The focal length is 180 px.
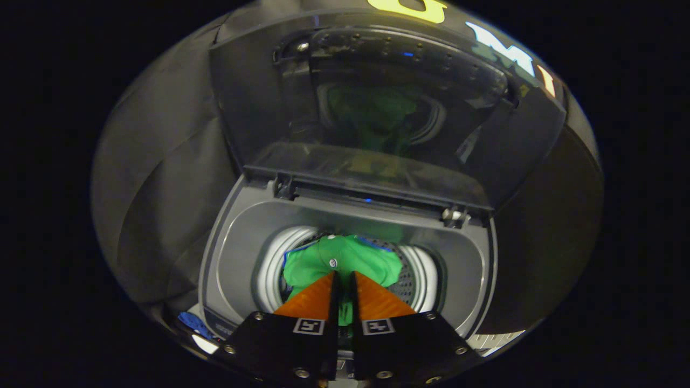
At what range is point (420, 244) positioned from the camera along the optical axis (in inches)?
8.75

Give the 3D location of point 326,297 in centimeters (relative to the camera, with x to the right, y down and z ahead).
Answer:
(-1.6, 7.5, 10.3)

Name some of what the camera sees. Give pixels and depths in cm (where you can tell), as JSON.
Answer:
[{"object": "washing machine", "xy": [236, 253], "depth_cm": 18.6}, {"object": "perforated steel drum", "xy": [418, 275], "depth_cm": 19.8}, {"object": "green garment", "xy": [323, 267]}]

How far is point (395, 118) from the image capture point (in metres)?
0.16

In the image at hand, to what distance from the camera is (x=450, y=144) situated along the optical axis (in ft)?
0.55

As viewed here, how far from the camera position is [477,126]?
13.2cm

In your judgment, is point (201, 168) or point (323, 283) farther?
point (201, 168)

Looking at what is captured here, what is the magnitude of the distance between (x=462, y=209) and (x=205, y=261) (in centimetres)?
36.6

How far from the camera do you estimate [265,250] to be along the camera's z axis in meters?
0.21

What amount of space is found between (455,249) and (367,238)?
123 millimetres

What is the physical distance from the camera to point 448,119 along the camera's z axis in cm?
13.9

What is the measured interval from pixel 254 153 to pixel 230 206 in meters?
0.10

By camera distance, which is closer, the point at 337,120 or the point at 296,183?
the point at 337,120

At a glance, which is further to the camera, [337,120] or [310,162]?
[310,162]

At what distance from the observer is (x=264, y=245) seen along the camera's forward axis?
0.22 m

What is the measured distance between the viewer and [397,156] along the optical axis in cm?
20.1

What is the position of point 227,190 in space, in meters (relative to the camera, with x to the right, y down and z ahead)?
(-0.465, -0.048, 0.554)

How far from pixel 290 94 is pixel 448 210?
254 millimetres
